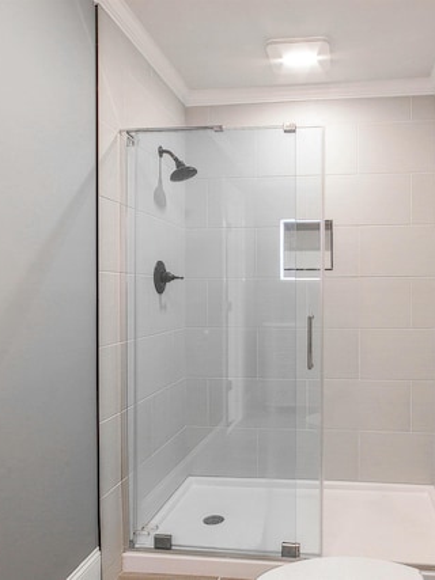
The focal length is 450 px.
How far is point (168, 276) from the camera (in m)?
2.09
